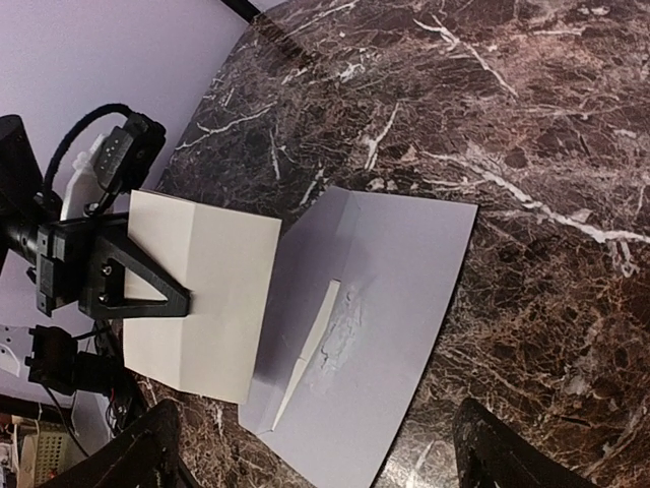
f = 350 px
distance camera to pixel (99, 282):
203 millimeters
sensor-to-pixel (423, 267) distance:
220 millimeters
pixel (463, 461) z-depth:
82 millimeters
